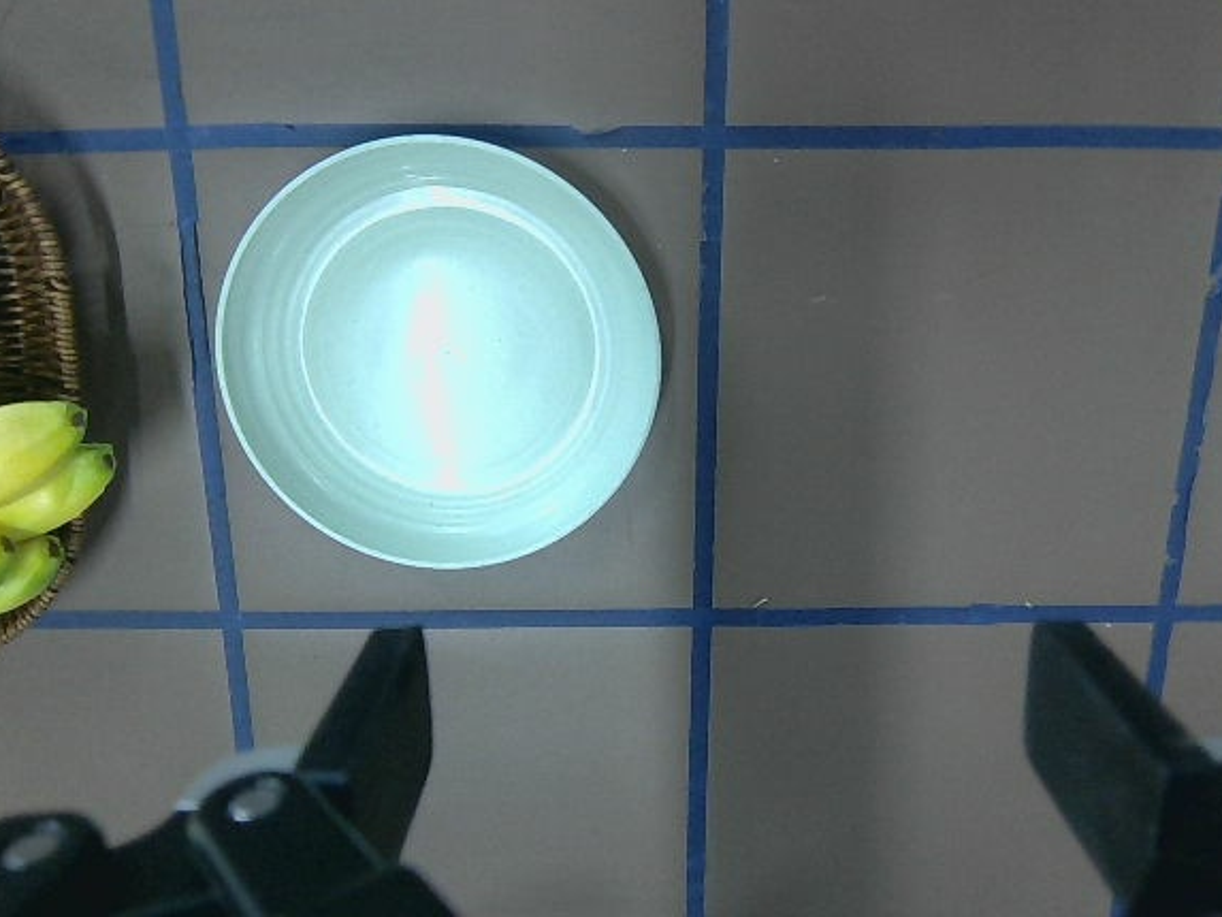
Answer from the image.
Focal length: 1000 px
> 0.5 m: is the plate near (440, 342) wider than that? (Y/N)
N
